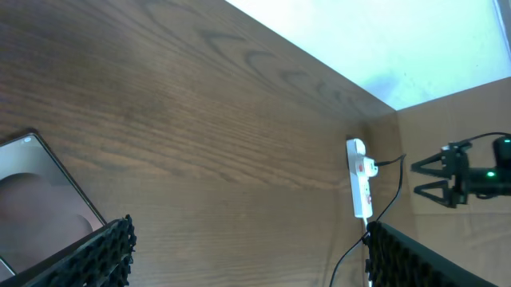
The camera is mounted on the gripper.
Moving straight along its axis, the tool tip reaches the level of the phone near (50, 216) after 125 millimetres.
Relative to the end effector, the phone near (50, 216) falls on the left.
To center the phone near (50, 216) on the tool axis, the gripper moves 204 millimetres left and 104 millimetres down.
